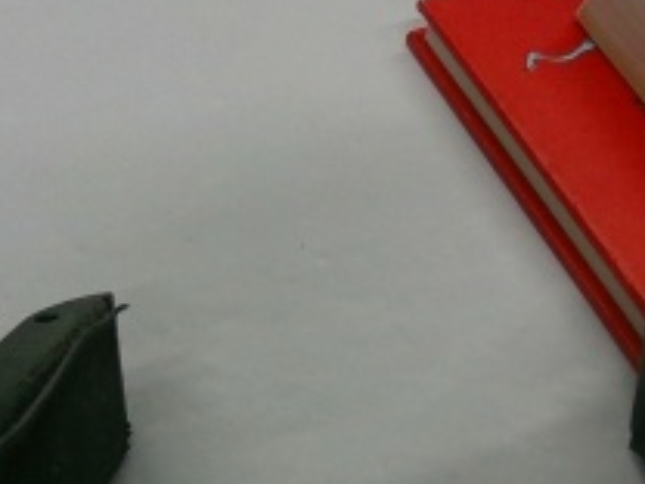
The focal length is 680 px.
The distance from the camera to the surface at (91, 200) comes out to 5 inches.
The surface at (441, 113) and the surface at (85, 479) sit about 4 inches from each other.
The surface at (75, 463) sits 3 inches from the camera.
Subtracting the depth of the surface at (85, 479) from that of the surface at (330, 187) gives 2 inches.
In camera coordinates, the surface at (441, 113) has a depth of 5 inches.
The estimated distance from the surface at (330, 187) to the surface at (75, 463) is 3 inches.
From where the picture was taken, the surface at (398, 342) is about 4 inches away.
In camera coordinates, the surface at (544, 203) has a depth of 5 inches.
